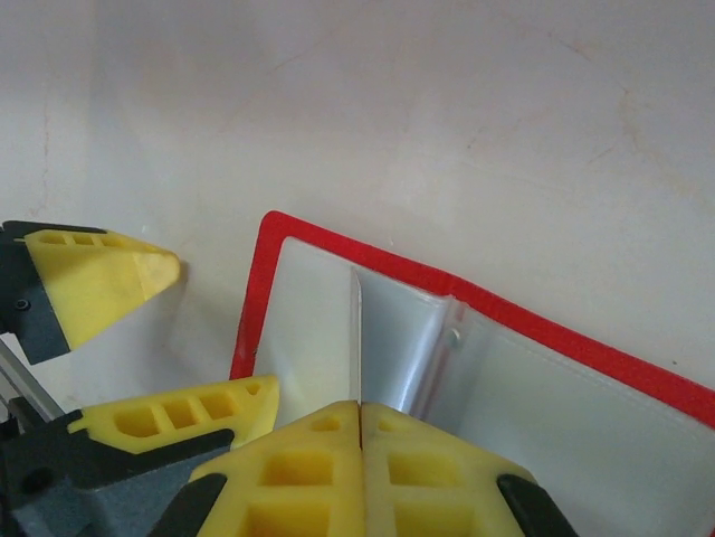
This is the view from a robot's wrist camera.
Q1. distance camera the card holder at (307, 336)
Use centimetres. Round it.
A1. 16

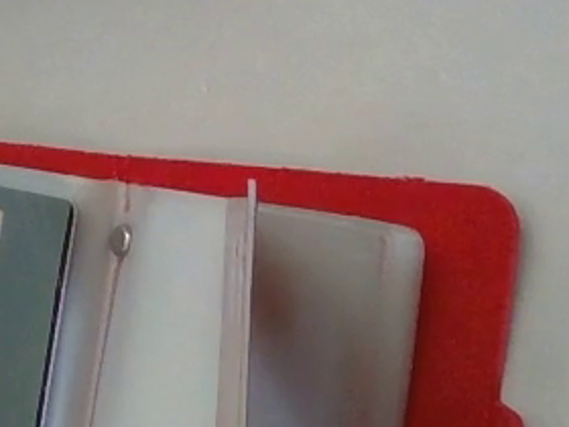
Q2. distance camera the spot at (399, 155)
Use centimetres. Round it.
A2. 13

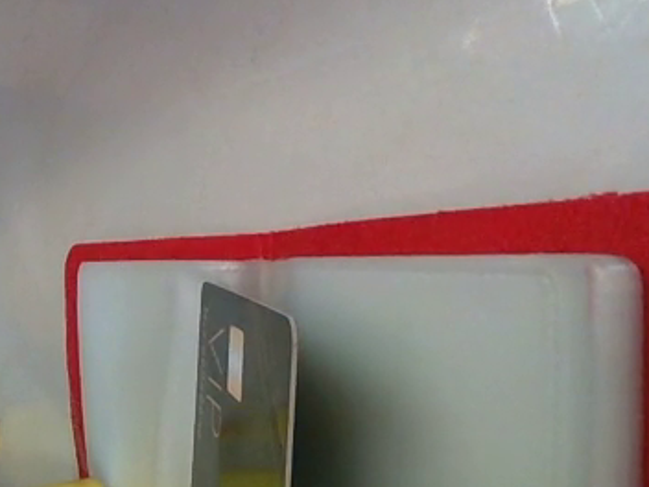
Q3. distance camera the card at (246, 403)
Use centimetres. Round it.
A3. 13

